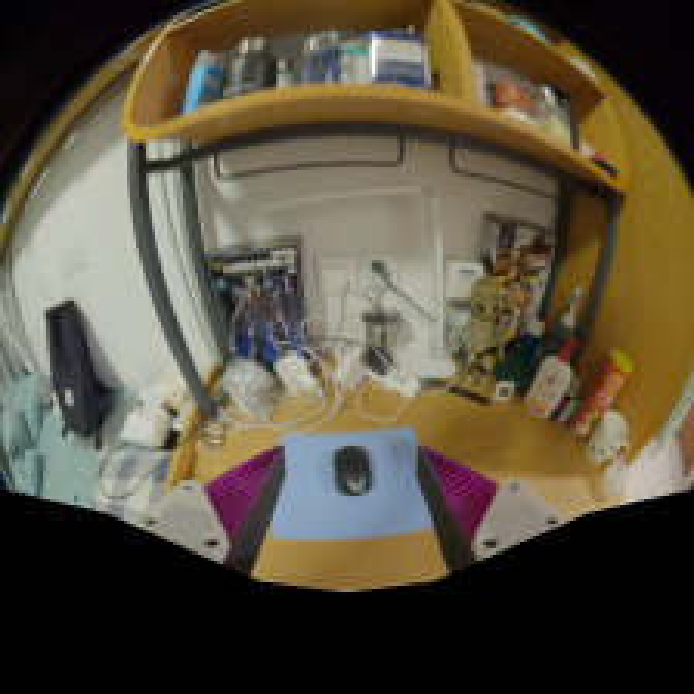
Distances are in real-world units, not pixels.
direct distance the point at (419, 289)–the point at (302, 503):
524mm
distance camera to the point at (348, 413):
547mm
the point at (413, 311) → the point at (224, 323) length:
451mm
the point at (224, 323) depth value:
557mm
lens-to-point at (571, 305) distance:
470mm
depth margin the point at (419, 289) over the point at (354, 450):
199mm
